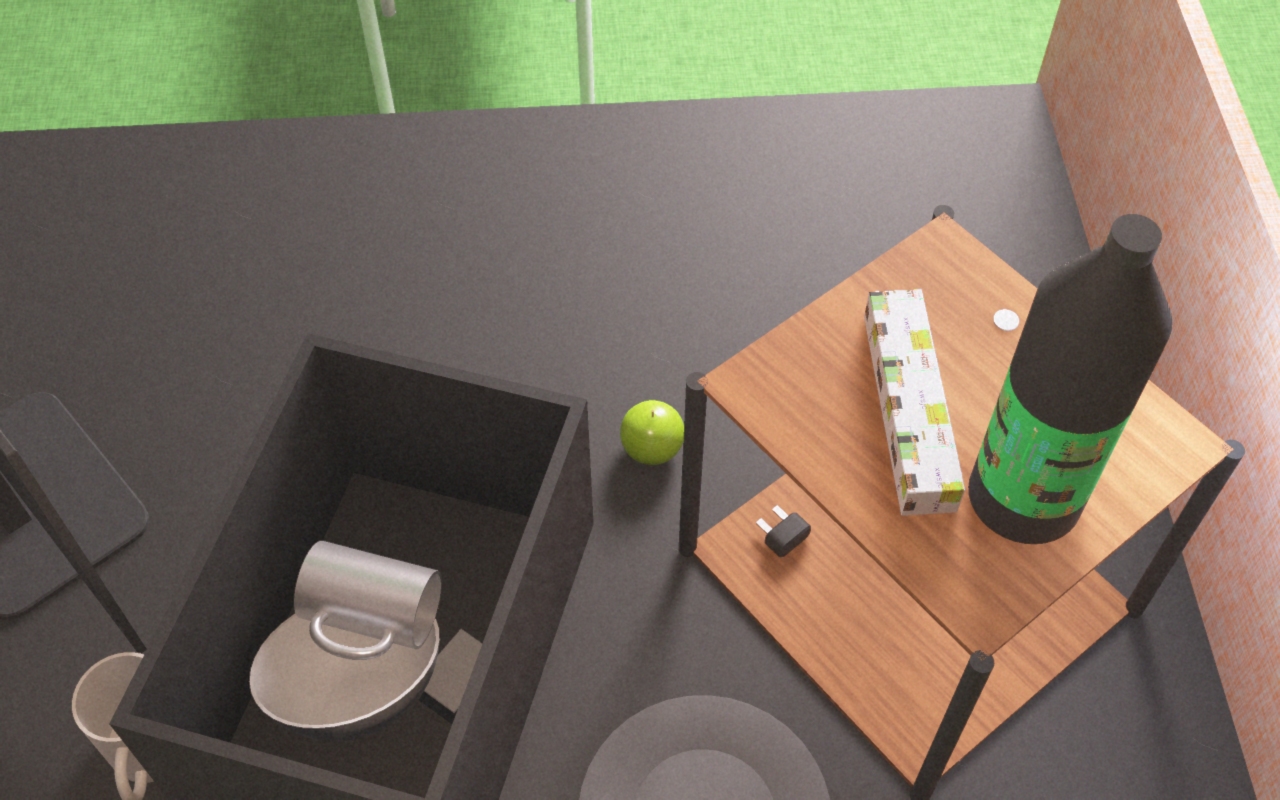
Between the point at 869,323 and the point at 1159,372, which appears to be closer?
the point at 869,323

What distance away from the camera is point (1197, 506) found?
123.5 centimetres

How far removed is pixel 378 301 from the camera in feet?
5.313

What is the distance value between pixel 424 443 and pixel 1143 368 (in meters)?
0.699

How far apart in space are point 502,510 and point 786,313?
1.261 ft

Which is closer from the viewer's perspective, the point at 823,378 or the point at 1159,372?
the point at 823,378

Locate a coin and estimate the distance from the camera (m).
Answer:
(1006, 320), 1.242 m

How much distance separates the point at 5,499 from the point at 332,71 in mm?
1763

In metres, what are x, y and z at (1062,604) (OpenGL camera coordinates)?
(0.401, -0.194, -1.409)

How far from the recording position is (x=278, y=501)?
131.6 cm

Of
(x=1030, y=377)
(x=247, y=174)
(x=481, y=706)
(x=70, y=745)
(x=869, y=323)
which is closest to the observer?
(x=1030, y=377)

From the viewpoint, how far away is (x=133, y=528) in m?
1.451

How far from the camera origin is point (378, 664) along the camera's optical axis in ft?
4.441

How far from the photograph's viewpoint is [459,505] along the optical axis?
1.473 meters

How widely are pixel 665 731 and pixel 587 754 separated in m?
0.073

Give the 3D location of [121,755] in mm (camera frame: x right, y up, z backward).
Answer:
(-434, -297, -1243)

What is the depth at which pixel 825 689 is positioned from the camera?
1.361 metres

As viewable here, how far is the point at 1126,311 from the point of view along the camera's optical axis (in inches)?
36.04

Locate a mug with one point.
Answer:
[366, 599]
